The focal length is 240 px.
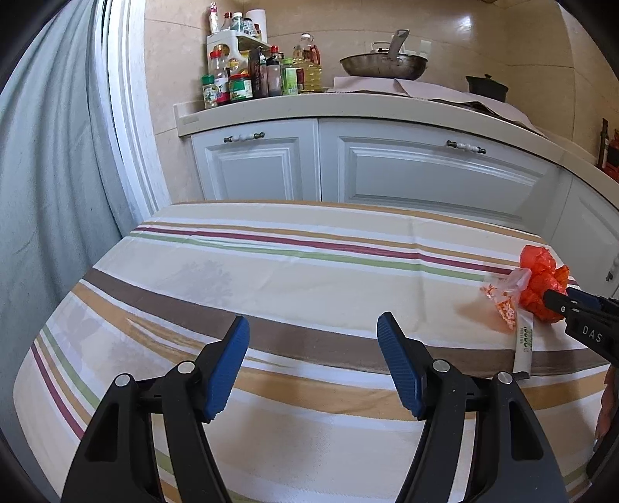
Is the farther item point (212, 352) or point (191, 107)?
point (191, 107)

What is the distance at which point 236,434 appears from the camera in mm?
118

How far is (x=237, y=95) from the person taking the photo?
0.526 metres

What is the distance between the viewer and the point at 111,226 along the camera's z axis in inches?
15.39

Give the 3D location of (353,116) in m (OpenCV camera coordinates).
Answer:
(0.099, -0.350, 0.497)

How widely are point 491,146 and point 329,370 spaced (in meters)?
0.673

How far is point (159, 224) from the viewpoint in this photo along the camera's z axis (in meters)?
0.363

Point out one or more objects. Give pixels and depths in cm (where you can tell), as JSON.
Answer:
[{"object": "wrapper", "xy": [503, 301], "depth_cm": 16.4}, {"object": "white stick packet", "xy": [524, 348]}, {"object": "cloth", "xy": [270, 278], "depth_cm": 23.8}, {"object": "wok", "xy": [383, 64], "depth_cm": 51.7}, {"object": "red bag", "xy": [541, 283]}, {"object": "pot", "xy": [486, 85]}]

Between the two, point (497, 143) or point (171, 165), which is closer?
point (497, 143)

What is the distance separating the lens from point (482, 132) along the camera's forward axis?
42.6cm

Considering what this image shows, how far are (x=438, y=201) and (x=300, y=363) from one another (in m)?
0.618

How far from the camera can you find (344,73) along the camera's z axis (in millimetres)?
686

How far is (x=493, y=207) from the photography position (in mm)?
560

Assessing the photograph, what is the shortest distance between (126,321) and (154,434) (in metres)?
0.133

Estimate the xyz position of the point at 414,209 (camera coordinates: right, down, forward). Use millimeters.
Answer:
(291, -145, 629)

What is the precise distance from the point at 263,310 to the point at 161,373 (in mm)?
108

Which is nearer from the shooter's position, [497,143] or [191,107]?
[497,143]

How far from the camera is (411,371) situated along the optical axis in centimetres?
7.4
